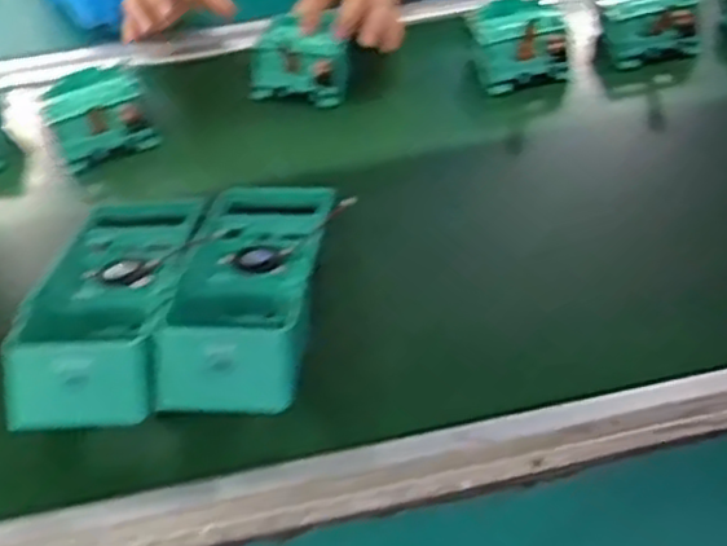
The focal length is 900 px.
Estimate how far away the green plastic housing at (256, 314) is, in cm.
57.3
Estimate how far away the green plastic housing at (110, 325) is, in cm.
57.5
